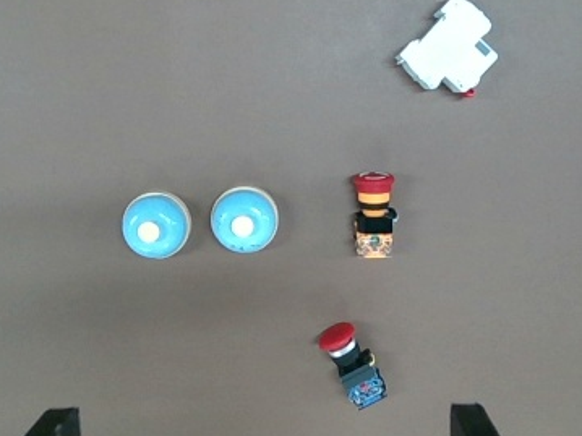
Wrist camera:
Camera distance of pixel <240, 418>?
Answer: Somewhere near 64.6 cm.
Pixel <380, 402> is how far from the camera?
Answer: 64.0 cm, roughly.
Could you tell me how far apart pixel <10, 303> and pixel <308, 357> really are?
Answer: roughly 30.0 cm
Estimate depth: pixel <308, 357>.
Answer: It's roughly 63.2 cm from the lens.
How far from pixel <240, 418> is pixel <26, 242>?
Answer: Best guess: 27.6 cm.
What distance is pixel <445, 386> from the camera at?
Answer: Approximately 63.4 cm.
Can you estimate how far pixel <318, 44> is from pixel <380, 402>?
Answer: approx 35.9 cm
